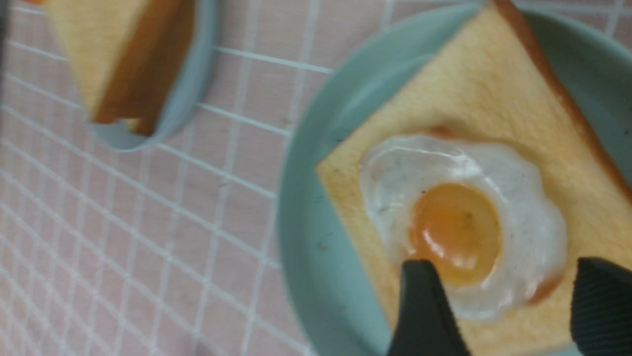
| point-to-point distance the spot at (202, 287)–the spot at (570, 247) (inches) | 10.1 |
| depth of the spot at (597, 100) (inches) | 6.3 |
| greater camera distance (the spot at (202, 287), the spot at (570, 247)) | spot at (202, 287) |
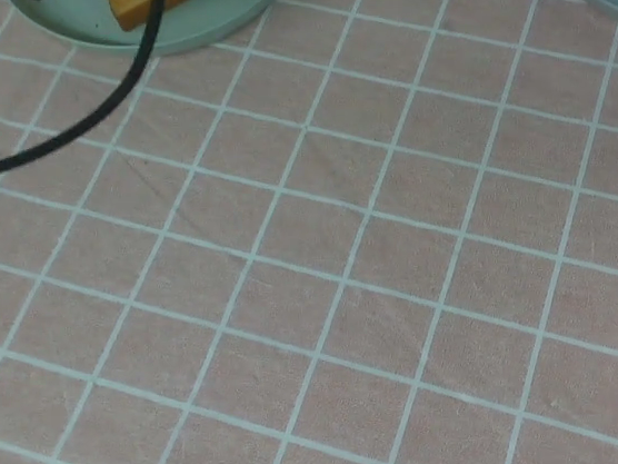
| point-to-point distance the spot at (316, 204)–the spot at (120, 37) (inches) | 6.2 |
| depth of the spot at (120, 37) (inches) | 22.4 |
| greater camera distance (the spot at (226, 79), the spot at (602, 437)) | spot at (226, 79) |
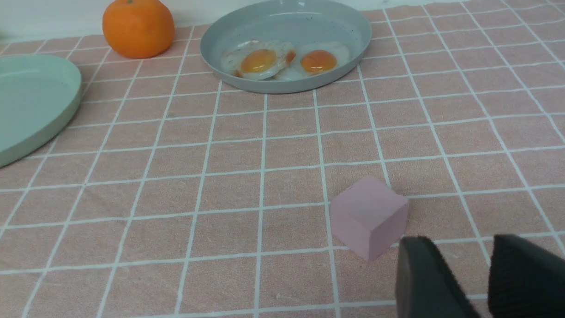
| point-to-point distance the spot at (406, 297)–the spot at (477, 237) (inches) | 8.0 |
| depth of the spot at (448, 215) (inches) | 11.0 |
| greater camera distance (the spot at (484, 220), the spot at (406, 297)) | spot at (484, 220) |
